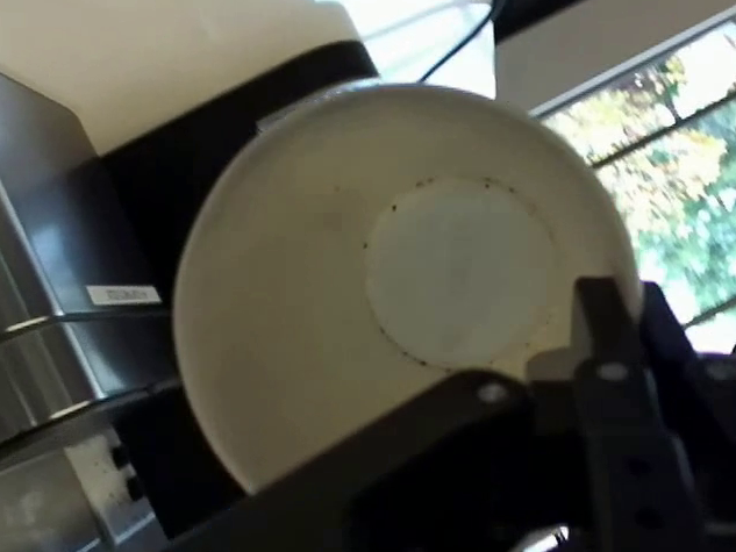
Prompt: How much distance separates the camera from the spot at pixel [529, 94]?
Response: 3.73 metres

Prompt: At what distance from the camera does the spot at pixel [459, 106] appear?
Response: 0.18 metres

Prompt: What is the distance between the spot at pixel [459, 106] and the spot at pixel [14, 365], measured point to point?
Response: 0.33 metres

Prompt: Give me the range from the camera to the spot at pixel [14, 365].
Response: 0.44 metres

